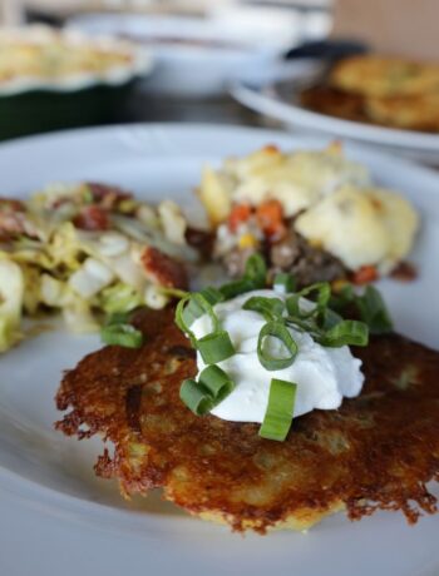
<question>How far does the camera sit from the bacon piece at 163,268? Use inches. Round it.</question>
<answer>15 in</answer>
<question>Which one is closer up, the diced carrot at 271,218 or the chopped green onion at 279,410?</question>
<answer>the chopped green onion</answer>
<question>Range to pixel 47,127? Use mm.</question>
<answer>494 mm</answer>
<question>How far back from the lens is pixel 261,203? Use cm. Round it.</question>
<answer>40 cm</answer>
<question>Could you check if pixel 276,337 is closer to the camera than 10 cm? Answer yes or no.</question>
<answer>no</answer>
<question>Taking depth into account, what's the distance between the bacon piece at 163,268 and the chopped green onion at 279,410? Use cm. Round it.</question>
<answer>10 cm</answer>
